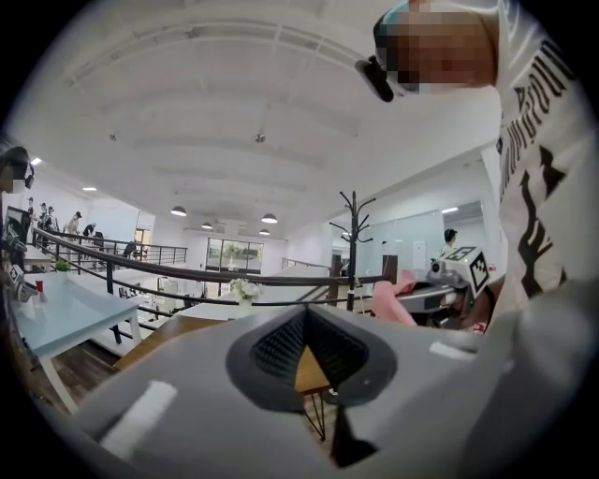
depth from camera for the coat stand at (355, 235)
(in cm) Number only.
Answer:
103.5
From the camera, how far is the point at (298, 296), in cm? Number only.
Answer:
274.1
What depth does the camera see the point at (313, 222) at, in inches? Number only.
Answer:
164.1
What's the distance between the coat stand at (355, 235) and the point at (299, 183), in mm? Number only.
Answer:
4093
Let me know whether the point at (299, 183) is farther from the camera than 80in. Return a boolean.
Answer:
True
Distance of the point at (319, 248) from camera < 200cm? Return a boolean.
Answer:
False
